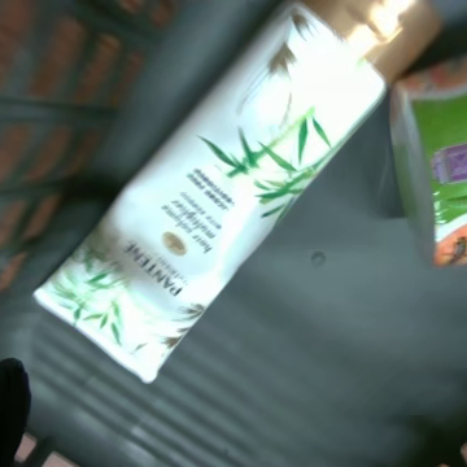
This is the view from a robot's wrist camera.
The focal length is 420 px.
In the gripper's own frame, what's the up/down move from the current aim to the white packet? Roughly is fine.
Up by 7 mm
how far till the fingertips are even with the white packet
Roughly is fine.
86 mm
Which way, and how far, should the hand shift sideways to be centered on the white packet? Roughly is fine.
Left by 18 mm
